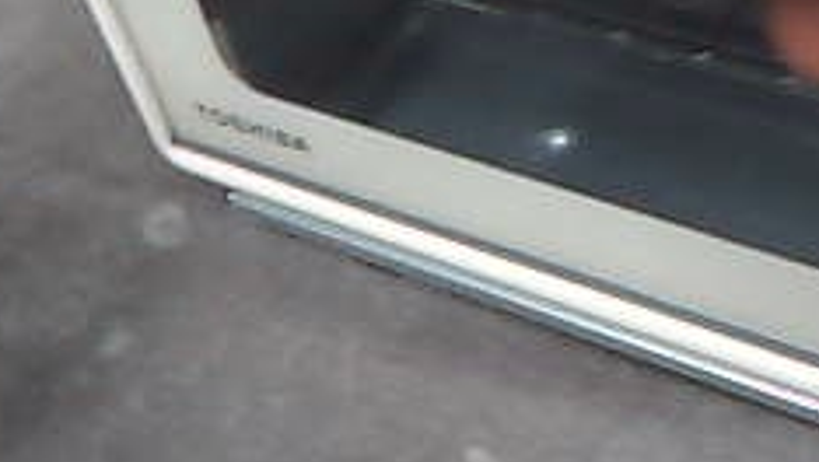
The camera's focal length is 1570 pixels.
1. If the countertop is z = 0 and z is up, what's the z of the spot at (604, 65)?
Approx. 20 mm.
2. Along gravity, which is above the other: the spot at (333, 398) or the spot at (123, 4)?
The spot at (123, 4).
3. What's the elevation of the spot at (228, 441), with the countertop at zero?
Approx. 0 mm.
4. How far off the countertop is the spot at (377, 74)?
Approx. 22 mm.
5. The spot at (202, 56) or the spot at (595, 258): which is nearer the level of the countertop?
The spot at (595, 258).
